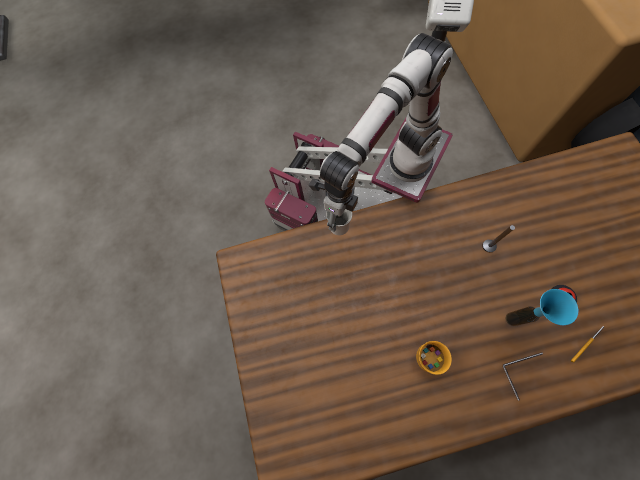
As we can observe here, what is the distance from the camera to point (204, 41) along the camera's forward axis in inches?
115.43

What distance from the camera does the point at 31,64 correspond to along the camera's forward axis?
116.62 inches

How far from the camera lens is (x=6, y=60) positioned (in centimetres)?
299.7

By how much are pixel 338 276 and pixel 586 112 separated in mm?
1793

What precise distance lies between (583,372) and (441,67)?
1079 mm

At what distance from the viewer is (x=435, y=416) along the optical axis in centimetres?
111.8

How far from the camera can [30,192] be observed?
251.7cm

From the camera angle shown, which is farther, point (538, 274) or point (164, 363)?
point (164, 363)

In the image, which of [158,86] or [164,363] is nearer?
[164,363]

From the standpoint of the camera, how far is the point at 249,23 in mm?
2973

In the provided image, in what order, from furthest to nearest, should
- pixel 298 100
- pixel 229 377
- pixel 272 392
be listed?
pixel 298 100 → pixel 229 377 → pixel 272 392

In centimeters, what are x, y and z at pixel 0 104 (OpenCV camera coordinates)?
(-262.7, -111.4, 282.7)

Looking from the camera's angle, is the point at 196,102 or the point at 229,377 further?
the point at 196,102

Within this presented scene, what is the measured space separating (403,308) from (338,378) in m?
0.335

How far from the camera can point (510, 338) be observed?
1185 mm

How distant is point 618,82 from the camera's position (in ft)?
5.718

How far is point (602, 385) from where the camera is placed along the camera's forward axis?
111.9cm

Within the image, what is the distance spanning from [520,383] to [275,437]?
32.52 inches

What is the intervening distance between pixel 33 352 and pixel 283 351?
1891mm

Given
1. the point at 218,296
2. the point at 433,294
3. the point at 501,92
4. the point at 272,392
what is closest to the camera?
the point at 272,392

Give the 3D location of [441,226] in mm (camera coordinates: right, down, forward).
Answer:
(473, -53, 1338)

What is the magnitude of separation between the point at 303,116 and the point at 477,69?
4.284ft

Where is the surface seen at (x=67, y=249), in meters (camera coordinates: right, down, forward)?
(-1.720, 0.065, 2.342)
